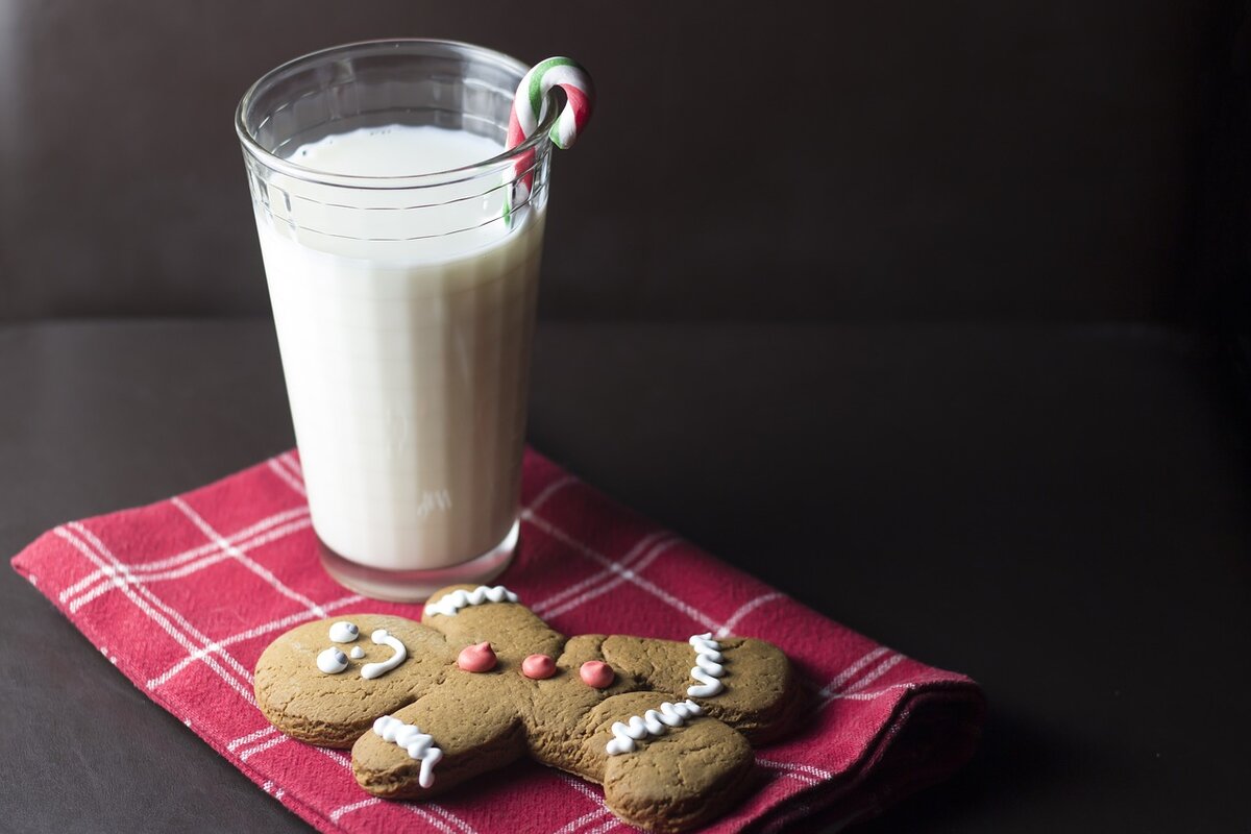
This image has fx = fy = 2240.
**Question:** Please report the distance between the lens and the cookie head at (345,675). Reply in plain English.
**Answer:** I'd estimate 61.3 cm.

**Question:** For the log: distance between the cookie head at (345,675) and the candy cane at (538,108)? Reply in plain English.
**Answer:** They're about 16.5 cm apart.

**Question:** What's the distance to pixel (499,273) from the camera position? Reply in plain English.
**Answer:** Maybe 62.8 cm.

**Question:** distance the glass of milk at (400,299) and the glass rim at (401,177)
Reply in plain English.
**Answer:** roughly 3.8 cm

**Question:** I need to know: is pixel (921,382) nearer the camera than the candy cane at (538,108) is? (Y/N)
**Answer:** N.

